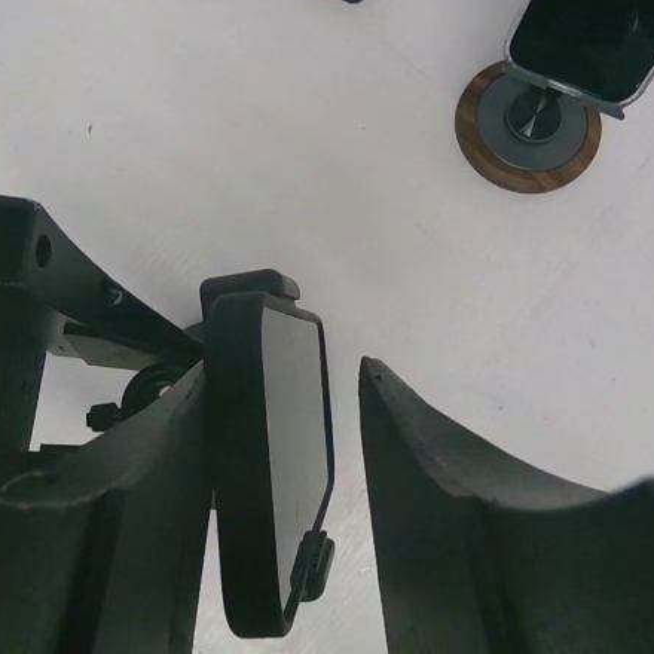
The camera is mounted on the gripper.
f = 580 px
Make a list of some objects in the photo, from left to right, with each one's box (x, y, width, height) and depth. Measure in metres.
black smartphone: [204, 293, 130, 345], 0.125 m
round wooden phone stand: [455, 62, 147, 131], 0.367 m

